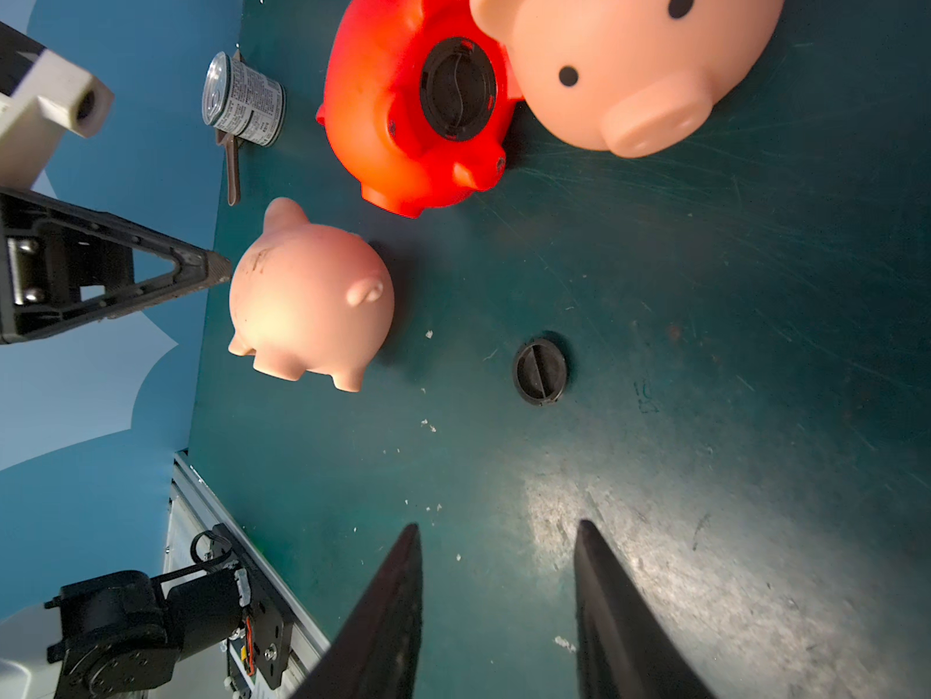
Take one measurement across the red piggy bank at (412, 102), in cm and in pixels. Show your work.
True span ≈ 10.2 cm
Edges: (326, 83), (508, 124)
Apparent span = sqrt((508 - 326)^2 + (124 - 83)^2) = 187 px
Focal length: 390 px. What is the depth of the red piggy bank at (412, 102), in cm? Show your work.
Depth = focal length * true span / apparent span = 390 * 10.2 / 187 = 21.3 cm
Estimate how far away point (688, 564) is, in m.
0.176
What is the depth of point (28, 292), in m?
0.185
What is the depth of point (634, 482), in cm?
19.3
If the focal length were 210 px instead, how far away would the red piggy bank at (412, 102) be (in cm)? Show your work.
Depth = focal length * true span / apparent span = 210 * 10.2 / 187 = 11.5 cm
